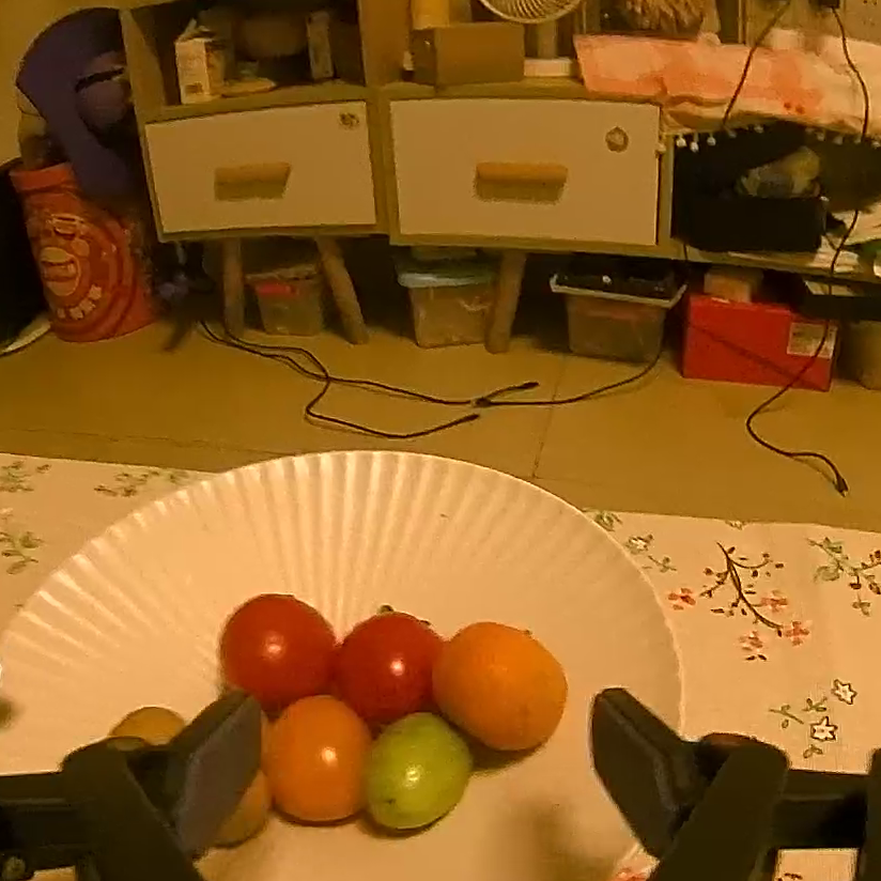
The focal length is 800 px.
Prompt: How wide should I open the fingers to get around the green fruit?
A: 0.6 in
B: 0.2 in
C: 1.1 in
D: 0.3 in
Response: C: 1.1 in

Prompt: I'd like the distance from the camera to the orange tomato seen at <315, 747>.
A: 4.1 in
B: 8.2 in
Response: B: 8.2 in

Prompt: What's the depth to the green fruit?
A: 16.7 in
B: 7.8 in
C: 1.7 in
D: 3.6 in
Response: B: 7.8 in

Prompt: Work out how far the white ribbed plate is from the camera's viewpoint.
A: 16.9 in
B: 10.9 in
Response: B: 10.9 in

